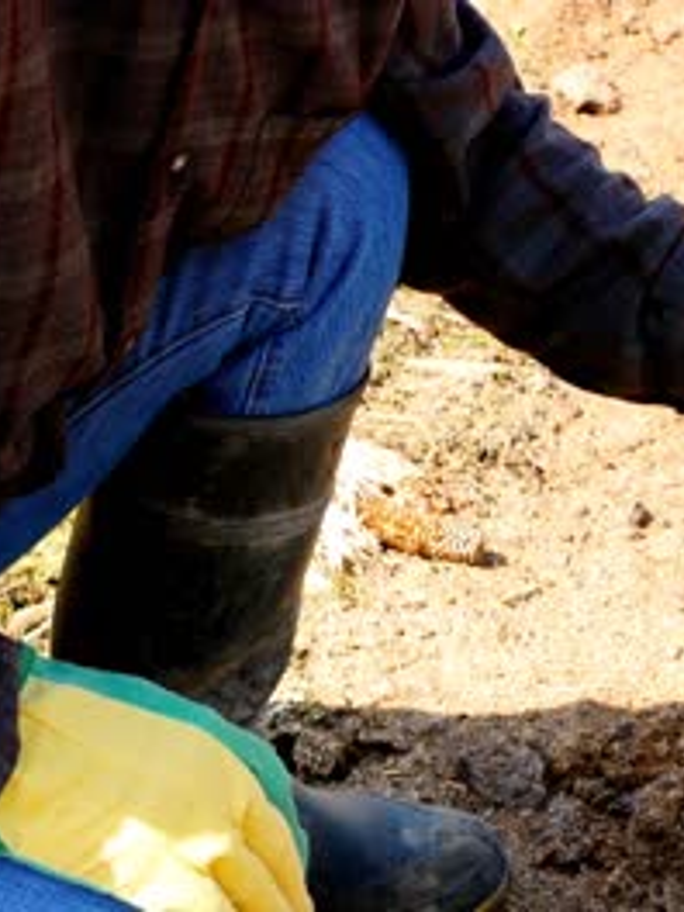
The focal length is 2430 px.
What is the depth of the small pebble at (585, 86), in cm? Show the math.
Edges: (552, 89), (617, 89)
Physical size ≈ 8.1 cm
Apparent size = 617 - 552 = 65 px
Distance = focal length · physical size / apparent size = 2430 · 8.1 / 65 = 302.8 cm
